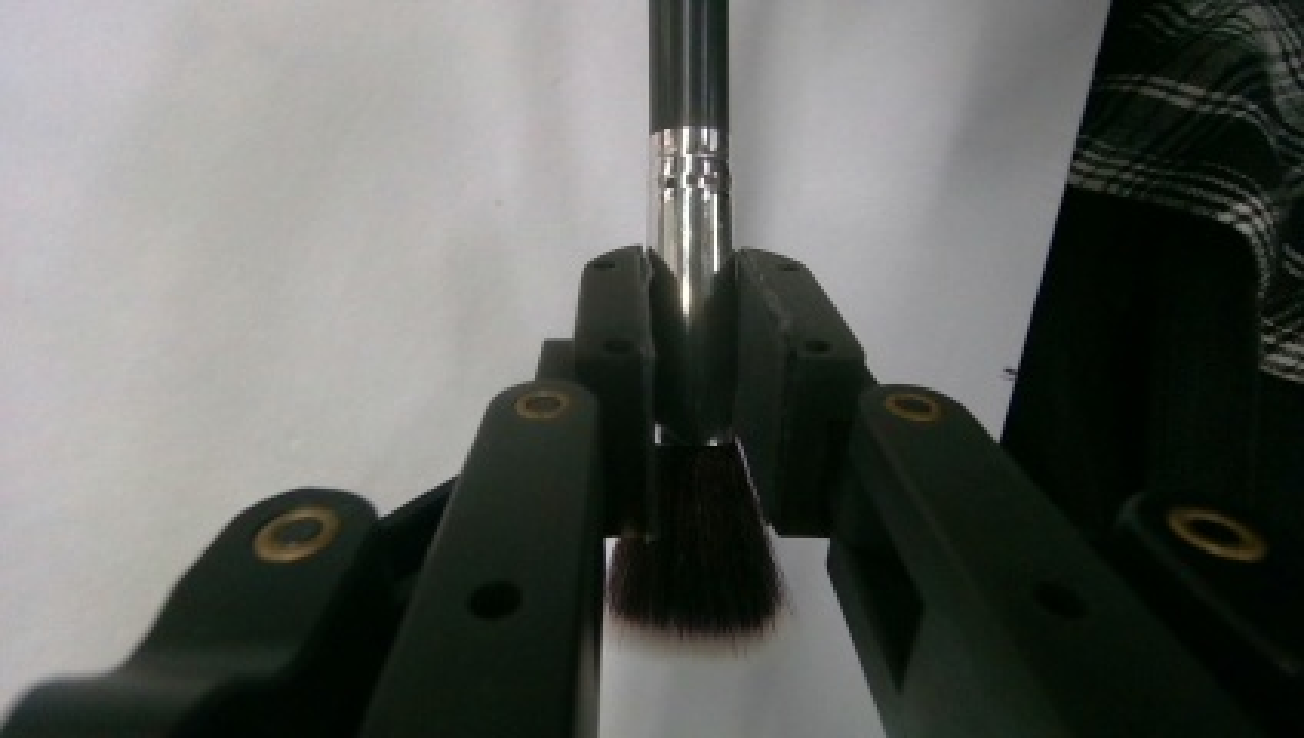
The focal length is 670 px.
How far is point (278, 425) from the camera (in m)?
0.150
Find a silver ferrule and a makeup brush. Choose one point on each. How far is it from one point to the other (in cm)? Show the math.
Silver ferrule: pixel (690, 213), depth ≈ 9.0 cm
Makeup brush: pixel (693, 585), depth ≈ 9.0 cm
Difference in the image plane ≈ 5.0 cm
Depth difference = 9.0 - 9.0 = 0.0 cm
Distance = sqrt(difference in the image plane^2 + depth difference^2) = sqrt(5.0^2 + 0.0^2) = 5.0 cm
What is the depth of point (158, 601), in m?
0.144
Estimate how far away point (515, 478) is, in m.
0.065
